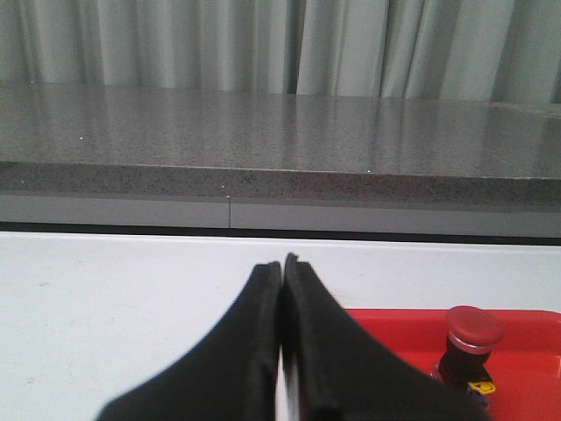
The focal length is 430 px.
Measured in 3D, the distance from the spot at pixel (202,77) to the spot at pixel (151,84) is 0.135 m.
Taking depth into account, the spot at pixel (351,79) and the spot at pixel (475,32) are 0.310 m apart.
Of the spot at pixel (274,350) and the spot at pixel (351,79), the more distant from the viewpoint is the spot at pixel (351,79).
Measured in 3D, the distance from the spot at pixel (493,56) to the spot at pixel (193,69) is 0.730 m.
The spot at pixel (475,32) lies at roughly 1.039 m from the camera.
The camera is separated from the spot at pixel (202,77) by 1.070 m.
The spot at pixel (193,69) appears at a camera distance of 1.071 m.
